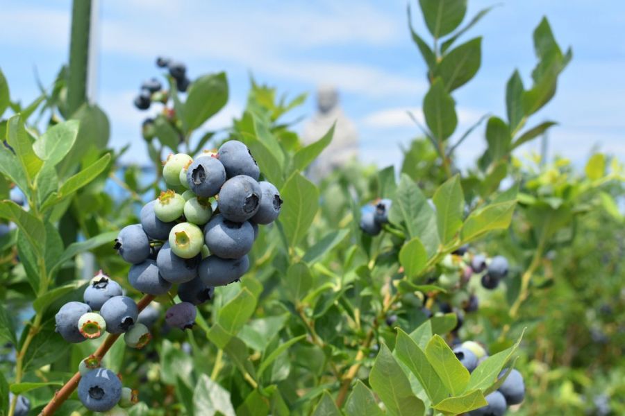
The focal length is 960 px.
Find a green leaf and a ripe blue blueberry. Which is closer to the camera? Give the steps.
Green leaf: pixel (414, 214), depth ≈ 42.6 cm
Ripe blue blueberry: pixel (228, 238), depth ≈ 32.0 cm
Depths: 32.0 < 42.6
Answer: ripe blue blueberry
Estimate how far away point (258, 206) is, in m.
0.33
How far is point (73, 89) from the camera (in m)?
0.49
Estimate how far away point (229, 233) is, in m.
0.32
